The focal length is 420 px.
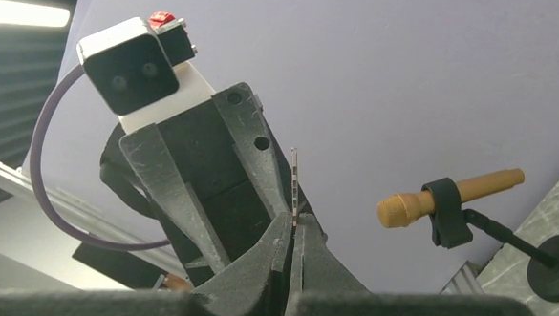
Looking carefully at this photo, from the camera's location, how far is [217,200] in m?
0.227

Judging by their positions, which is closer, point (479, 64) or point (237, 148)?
point (237, 148)

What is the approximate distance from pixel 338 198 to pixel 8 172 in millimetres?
636

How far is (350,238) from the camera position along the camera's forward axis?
838 mm

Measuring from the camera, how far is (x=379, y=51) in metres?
0.719

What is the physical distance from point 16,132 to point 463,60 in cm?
350.2

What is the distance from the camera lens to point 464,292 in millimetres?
788

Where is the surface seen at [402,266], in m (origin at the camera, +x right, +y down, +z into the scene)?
(0.258, 0.228, 0.844)

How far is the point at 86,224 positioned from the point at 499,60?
0.833m

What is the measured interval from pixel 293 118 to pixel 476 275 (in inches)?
18.99

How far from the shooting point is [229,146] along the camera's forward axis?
0.762 feet

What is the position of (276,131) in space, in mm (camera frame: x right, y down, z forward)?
(-4, -50, 787)

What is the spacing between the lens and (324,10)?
27.96 inches

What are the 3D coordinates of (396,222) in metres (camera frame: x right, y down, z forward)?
(0.163, 0.091, 0.566)

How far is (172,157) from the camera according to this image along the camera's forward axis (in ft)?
0.738

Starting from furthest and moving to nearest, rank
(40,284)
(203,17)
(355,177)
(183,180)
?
1. (40,284)
2. (355,177)
3. (203,17)
4. (183,180)

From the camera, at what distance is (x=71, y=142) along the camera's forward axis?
0.831 m

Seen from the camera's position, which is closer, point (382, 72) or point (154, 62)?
point (154, 62)

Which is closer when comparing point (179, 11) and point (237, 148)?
point (237, 148)

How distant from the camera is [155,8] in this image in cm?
74.8

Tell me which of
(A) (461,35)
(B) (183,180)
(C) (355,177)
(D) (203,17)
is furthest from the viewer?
(C) (355,177)

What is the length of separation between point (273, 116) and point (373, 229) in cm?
30.2

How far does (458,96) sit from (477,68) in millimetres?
58
